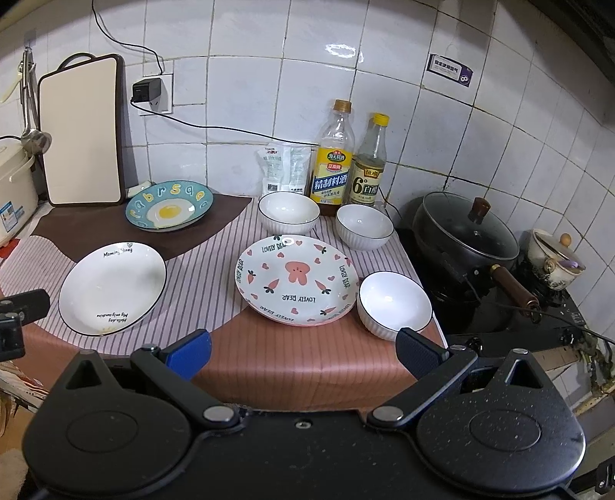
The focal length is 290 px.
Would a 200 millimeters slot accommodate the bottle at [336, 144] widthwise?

Yes

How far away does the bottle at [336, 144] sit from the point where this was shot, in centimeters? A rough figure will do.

55 centimeters

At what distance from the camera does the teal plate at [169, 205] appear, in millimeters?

589 millimeters

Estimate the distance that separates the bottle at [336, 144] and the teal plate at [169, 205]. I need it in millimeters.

391 millimeters

